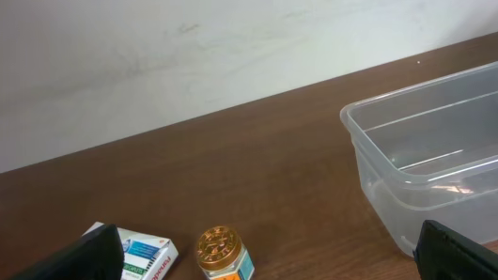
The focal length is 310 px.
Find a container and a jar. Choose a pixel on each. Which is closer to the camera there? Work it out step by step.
Container: at (464, 156), depth ≈ 35.0 cm
Jar: at (222, 253), depth ≈ 25.3 cm
Compare the depths: 25.3 < 35.0
Closer to the camera: jar
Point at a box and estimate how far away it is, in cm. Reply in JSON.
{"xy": [149, 250], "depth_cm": 30.1}
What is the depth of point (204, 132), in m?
0.559
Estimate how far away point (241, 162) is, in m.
0.454
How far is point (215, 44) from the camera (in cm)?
57.0
